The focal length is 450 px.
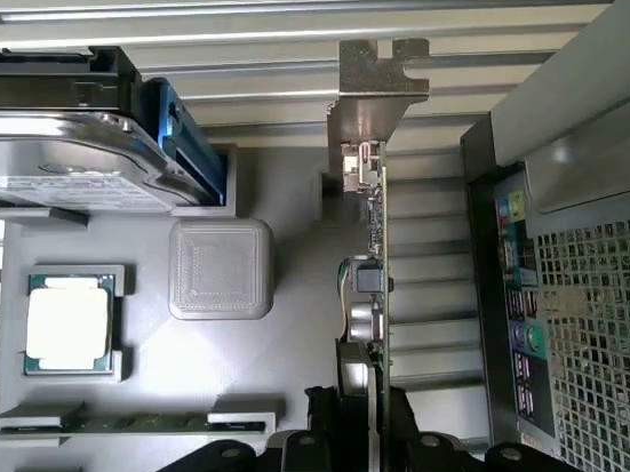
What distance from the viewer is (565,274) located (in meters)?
0.197

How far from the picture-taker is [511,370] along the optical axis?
251 mm

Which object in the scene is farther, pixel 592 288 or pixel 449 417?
pixel 449 417

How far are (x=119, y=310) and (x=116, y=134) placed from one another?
6.26 inches

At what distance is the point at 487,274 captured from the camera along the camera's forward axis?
0.257m

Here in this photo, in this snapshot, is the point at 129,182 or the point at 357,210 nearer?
the point at 129,182

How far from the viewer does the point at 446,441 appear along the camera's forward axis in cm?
10.4

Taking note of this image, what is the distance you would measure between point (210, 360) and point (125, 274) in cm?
6.9

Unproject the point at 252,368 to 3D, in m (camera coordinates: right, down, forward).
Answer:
(-0.036, 0.077, 0.262)

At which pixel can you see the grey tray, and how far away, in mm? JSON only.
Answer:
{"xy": [301, 320], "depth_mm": 265}

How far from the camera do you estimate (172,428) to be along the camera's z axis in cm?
23.7

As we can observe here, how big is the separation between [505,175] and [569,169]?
52mm

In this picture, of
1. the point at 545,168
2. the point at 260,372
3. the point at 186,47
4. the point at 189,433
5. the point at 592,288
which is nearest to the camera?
the point at 592,288

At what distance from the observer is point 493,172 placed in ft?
0.777

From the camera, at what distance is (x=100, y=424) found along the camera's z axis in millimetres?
241

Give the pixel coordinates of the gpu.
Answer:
(376,230)

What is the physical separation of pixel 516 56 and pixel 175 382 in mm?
294

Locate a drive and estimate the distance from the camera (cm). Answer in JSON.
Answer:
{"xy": [61, 160], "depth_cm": 14.9}

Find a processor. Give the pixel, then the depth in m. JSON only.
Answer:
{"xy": [66, 325], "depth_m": 0.246}

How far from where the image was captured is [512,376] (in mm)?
251

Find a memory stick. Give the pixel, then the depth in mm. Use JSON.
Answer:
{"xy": [129, 423], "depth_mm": 242}

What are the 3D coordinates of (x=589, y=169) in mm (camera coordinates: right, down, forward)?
(108, -26, 174)
